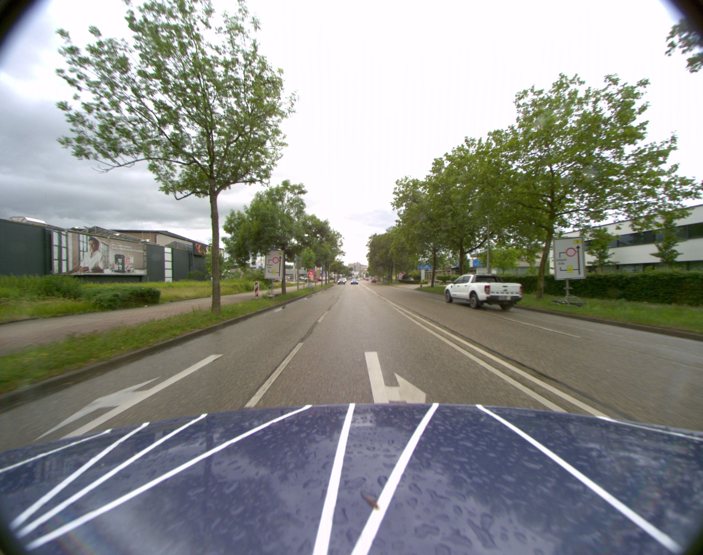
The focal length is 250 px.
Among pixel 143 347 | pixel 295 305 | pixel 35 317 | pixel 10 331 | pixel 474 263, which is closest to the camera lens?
pixel 143 347

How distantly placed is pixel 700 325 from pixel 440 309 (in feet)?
26.3

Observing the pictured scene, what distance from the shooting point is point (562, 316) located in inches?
438

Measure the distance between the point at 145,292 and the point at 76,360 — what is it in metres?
10.3

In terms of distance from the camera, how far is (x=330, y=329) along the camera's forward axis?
8.16 meters

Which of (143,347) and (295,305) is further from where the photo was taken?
(295,305)

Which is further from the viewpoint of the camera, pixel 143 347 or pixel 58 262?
pixel 58 262

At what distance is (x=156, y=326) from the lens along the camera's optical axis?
739cm

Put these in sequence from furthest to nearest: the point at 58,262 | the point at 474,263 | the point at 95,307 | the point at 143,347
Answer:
1. the point at 474,263
2. the point at 58,262
3. the point at 95,307
4. the point at 143,347

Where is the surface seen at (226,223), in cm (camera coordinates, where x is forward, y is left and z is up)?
(1841, 939, 422)

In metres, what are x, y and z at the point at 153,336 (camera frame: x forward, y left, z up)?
(6.26, 5.05, -1.44)

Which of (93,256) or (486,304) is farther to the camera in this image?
(93,256)

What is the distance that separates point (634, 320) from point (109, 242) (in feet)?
112

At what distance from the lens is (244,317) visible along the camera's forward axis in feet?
34.6

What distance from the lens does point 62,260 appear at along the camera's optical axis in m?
18.2

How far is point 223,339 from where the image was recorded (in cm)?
722

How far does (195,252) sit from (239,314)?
28569mm

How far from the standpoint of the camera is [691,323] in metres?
7.82

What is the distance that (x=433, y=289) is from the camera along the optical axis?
29980 millimetres

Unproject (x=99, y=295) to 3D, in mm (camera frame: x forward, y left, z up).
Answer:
(11748, 12042, -743)

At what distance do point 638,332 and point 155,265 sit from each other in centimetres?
3670

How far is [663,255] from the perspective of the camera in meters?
22.6

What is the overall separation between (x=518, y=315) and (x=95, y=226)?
127 ft
